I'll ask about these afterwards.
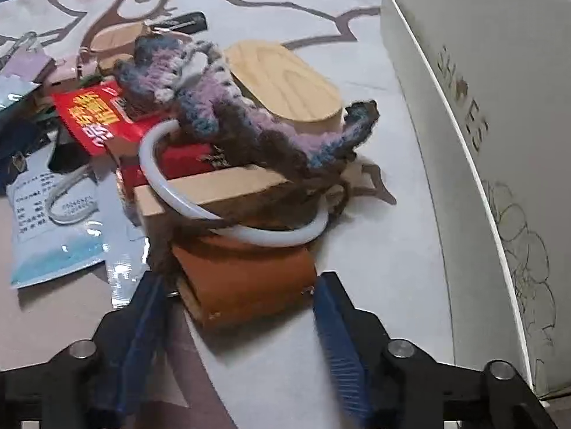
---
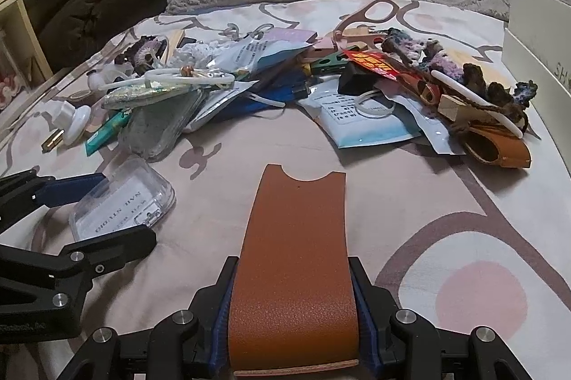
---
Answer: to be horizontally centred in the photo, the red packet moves left.
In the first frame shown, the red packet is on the left.
